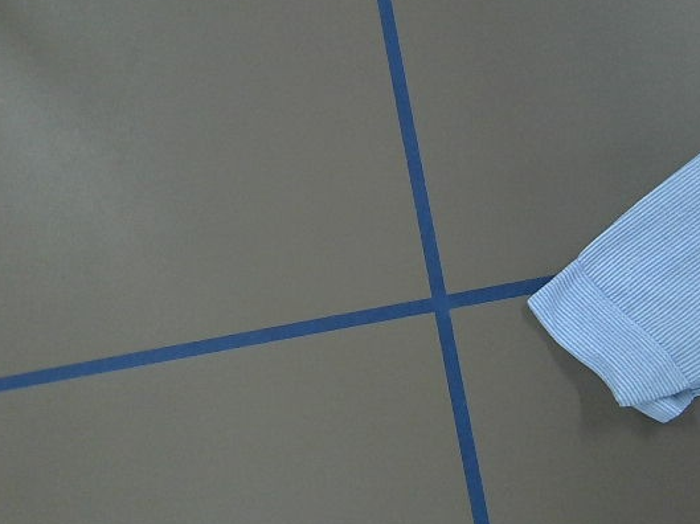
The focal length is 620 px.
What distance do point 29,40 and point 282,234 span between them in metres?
0.256

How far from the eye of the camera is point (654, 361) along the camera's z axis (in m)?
0.372

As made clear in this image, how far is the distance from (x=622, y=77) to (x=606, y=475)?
26.8 cm

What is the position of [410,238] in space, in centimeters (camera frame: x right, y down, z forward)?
(4.2, -1.6, 42.5)

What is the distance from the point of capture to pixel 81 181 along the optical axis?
0.464 metres

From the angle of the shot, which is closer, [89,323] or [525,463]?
[525,463]

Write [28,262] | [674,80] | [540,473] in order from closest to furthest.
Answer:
[540,473]
[674,80]
[28,262]

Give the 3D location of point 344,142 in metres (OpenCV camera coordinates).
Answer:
(-0.004, -0.085, 0.441)

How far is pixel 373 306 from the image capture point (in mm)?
421

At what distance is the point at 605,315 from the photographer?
0.392 m

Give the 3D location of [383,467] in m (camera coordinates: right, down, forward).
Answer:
(0.022, 0.137, 0.405)

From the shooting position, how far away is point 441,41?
443mm

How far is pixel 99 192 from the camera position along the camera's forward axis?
0.460 meters

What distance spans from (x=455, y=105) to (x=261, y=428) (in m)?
0.262

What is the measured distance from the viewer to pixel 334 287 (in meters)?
0.427

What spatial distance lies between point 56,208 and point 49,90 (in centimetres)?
9.3

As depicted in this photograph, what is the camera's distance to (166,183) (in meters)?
0.455

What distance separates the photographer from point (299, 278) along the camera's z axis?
0.431 meters

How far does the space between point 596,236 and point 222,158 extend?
26.7 centimetres

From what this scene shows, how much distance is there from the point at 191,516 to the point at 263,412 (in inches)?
3.38

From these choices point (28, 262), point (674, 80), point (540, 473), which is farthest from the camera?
point (28, 262)

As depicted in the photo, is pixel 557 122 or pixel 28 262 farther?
pixel 28 262

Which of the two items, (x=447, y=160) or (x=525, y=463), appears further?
(x=447, y=160)
